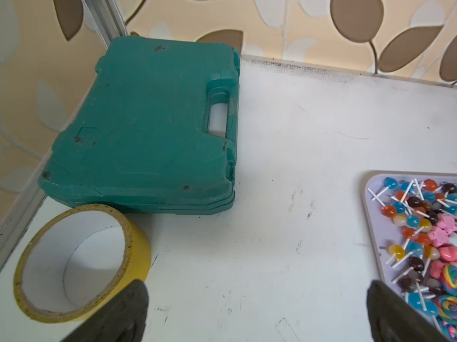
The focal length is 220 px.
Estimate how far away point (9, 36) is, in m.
0.254
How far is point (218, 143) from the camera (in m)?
0.248
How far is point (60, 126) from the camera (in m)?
0.329
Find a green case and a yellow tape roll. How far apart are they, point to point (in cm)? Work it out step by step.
Green case: at (137, 157), depth ≈ 23.2 cm
Yellow tape roll: at (44, 303), depth ≈ 18.4 cm
Offset in the image plane ≈ 12.7 cm
Depth offset = 23.2 - 18.4 = 4.8 cm
Straight-line distance = √(offset in the image plane² + depth offset²) = √(12.7² + 4.8²) = 13.6 cm
